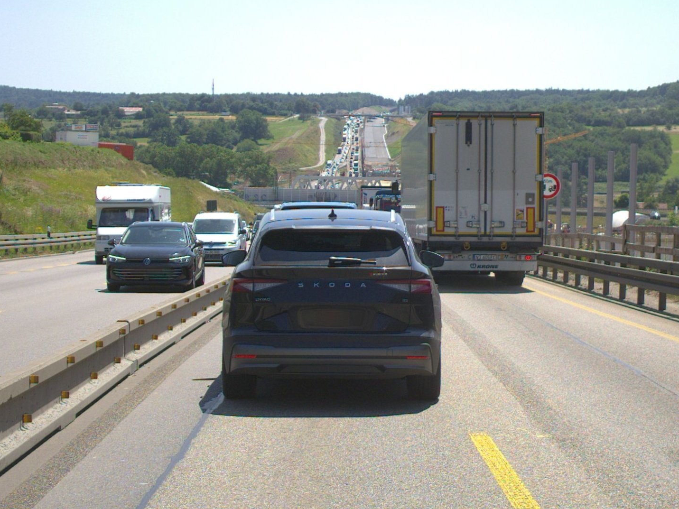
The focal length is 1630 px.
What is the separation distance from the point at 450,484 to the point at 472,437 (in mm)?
1955

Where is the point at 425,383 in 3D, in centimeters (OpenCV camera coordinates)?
(69, 101, 1288)

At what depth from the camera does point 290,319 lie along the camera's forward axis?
496 inches

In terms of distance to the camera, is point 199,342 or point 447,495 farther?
point 199,342

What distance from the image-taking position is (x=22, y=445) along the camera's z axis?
997 cm

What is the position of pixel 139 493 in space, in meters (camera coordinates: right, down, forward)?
(-1.12, 1.33, 9.12)

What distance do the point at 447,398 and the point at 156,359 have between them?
4.33 metres

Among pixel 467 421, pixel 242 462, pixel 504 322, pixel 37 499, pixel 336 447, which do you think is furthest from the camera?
pixel 504 322

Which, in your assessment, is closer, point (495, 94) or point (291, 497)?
point (291, 497)

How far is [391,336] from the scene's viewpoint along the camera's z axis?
12518 mm

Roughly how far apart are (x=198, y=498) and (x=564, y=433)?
3735 mm

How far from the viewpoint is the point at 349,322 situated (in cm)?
1250

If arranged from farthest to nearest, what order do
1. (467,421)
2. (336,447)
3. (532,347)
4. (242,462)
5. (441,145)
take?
(441,145) → (532,347) → (467,421) → (336,447) → (242,462)

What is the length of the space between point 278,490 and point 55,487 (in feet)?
4.12

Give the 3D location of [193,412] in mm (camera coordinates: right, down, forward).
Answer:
(-1143, 1236, 12784)

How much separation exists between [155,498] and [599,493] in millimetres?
2487

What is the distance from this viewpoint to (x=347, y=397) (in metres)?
12.9

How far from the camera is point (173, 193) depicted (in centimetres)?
5849

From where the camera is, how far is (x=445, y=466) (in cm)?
1013

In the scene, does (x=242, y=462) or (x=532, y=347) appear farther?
(x=532, y=347)

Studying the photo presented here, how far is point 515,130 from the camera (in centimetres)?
3597

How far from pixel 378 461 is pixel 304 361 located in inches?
87.5

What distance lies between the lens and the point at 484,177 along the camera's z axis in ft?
118
